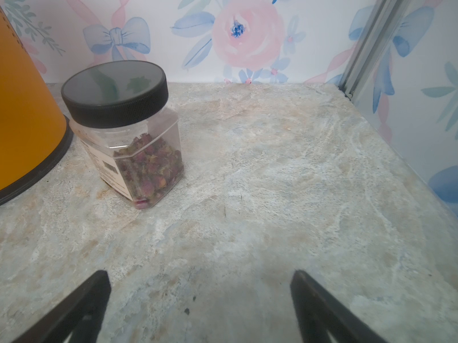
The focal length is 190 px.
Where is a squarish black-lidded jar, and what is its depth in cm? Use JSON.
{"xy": [129, 133], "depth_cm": 15.5}
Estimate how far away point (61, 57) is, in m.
0.42
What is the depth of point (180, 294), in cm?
16.4
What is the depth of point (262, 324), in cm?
15.0
